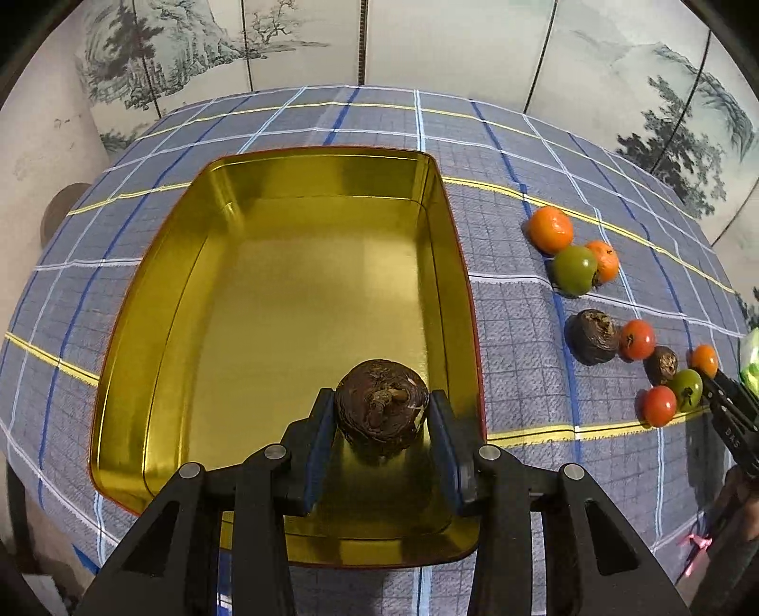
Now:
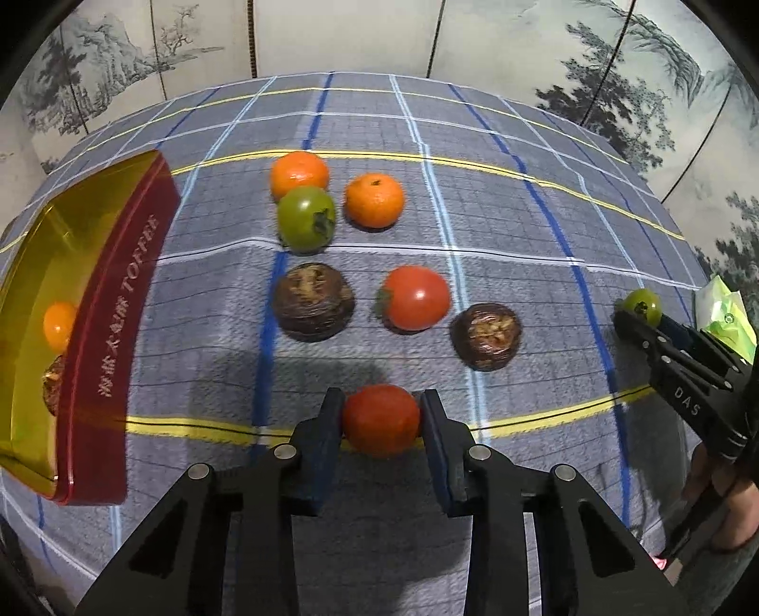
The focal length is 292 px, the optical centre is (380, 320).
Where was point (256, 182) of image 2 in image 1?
[501, 216]
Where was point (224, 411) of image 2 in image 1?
[566, 417]
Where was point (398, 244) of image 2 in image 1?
[611, 297]
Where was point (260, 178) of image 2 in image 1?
[501, 213]
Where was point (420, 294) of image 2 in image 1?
[647, 339]
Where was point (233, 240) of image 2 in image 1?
[518, 273]
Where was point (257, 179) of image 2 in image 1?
[498, 212]
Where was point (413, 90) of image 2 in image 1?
[550, 138]
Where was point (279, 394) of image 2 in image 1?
[582, 402]
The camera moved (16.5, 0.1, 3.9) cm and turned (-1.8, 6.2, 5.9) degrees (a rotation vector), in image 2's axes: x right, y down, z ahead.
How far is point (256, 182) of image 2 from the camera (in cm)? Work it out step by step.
Same point in image 1: (501, 216)
Lens distortion: too large to triangulate
Estimated depth ≈ 19.4 cm
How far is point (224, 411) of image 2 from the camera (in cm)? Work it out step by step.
Same point in image 1: (566, 417)
Lens distortion: too large to triangulate
Estimated depth ≈ 11.1 cm
